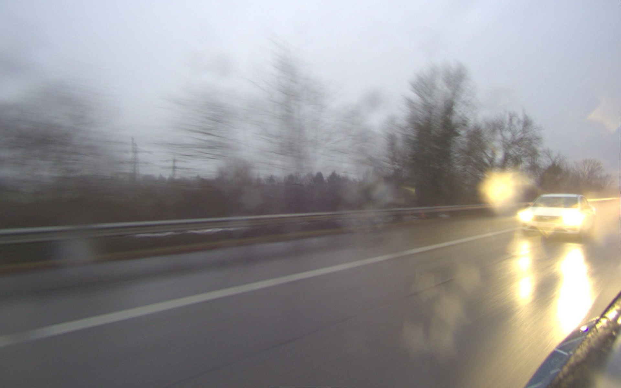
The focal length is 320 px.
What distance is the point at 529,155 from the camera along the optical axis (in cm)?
3456

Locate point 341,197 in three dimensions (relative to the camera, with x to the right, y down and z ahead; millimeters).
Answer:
(1955, 370, 17760)

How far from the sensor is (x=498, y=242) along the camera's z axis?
31.8 feet

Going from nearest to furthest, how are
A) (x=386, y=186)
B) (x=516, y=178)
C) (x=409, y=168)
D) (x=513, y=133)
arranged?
(x=386, y=186), (x=409, y=168), (x=513, y=133), (x=516, y=178)

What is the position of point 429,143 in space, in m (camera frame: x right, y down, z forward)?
(8.47, -3.09, 22.16)

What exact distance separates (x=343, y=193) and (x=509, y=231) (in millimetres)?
7948

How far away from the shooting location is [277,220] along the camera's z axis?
10.8 meters

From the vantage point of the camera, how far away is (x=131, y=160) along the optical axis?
12588mm

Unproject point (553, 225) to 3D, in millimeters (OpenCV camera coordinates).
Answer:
(8496, 1169, 11040)

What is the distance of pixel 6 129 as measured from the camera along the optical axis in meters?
21.8

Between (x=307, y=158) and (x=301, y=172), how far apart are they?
92cm

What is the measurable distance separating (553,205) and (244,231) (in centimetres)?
1201

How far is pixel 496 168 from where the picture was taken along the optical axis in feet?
131

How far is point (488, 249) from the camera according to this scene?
8.45 m

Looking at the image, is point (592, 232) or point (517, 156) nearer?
point (592, 232)

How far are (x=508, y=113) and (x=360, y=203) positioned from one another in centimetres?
2994

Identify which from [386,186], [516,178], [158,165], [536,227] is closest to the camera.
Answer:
[536,227]

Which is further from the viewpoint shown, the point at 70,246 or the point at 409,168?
the point at 409,168

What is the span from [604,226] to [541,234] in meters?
5.61

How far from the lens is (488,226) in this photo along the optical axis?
13.8 metres

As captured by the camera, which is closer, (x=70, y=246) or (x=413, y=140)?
(x=70, y=246)

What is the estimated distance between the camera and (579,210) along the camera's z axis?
10901mm

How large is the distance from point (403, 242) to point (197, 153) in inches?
315
